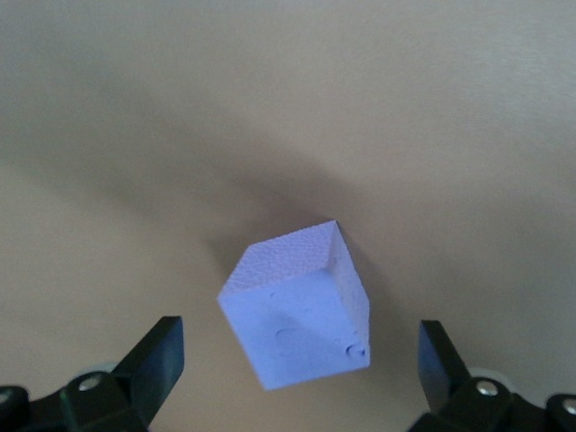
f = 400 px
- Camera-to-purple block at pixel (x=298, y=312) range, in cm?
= 19.3
